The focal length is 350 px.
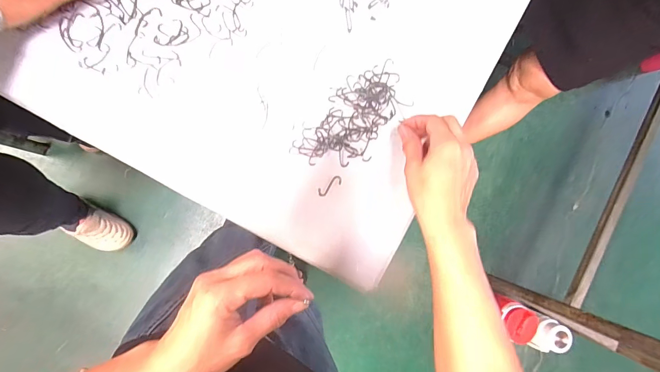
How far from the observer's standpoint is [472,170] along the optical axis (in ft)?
1.126

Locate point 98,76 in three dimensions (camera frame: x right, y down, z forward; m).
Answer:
(-0.253, -0.120, 0.386)

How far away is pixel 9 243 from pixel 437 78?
131.4 centimetres

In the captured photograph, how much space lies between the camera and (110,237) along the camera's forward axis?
1.048 metres

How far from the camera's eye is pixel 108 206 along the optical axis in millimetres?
1107

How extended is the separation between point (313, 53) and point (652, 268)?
1.721 metres

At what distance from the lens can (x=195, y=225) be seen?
1.138 metres

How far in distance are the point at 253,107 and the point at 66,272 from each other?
104.0 centimetres

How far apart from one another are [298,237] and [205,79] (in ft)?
0.700

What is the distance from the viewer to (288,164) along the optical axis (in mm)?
422

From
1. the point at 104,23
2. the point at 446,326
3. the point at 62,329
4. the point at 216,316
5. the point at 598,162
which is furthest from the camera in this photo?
the point at 598,162

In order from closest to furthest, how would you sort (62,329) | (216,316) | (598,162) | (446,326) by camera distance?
1. (216,316)
2. (446,326)
3. (62,329)
4. (598,162)

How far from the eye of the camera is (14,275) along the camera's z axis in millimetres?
1102

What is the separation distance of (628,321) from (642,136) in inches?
33.10

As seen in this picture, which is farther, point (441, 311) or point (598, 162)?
point (598, 162)

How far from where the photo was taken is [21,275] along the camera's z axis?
1101mm

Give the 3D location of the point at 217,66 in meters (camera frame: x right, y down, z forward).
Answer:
(-0.131, -0.138, 0.410)

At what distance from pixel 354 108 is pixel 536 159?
1.188 m

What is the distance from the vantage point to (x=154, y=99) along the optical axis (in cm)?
39.8

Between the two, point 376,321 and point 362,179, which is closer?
point 362,179

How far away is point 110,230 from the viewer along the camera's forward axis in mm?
1045

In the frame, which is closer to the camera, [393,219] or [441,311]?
[441,311]

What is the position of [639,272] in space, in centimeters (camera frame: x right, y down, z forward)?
(123.7, 34.5, 141.4)
